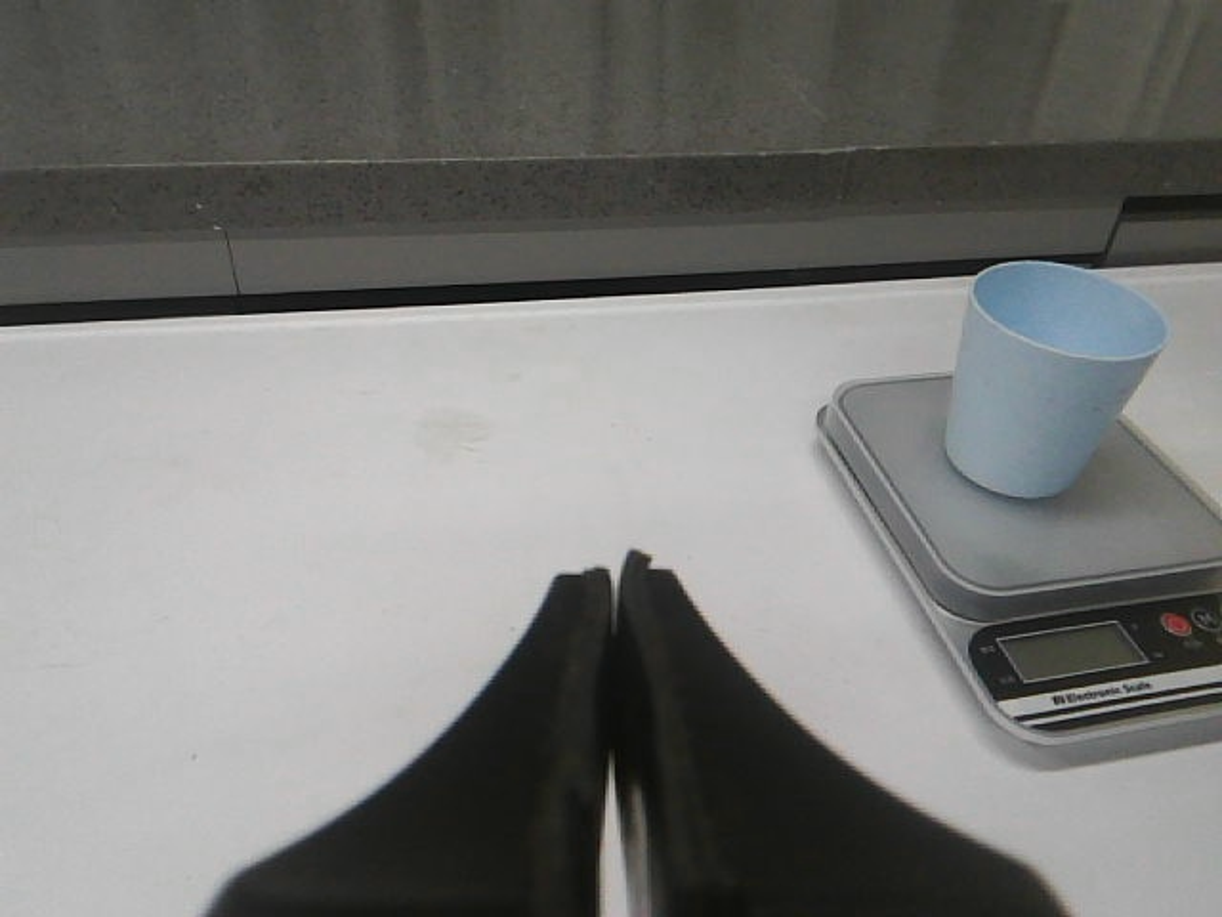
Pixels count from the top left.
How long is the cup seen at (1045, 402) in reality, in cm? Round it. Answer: 10 cm.
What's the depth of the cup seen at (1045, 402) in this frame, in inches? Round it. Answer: 15 in.
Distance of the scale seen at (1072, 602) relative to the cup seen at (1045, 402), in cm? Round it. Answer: 8 cm.
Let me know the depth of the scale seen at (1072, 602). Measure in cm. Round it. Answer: 38 cm.
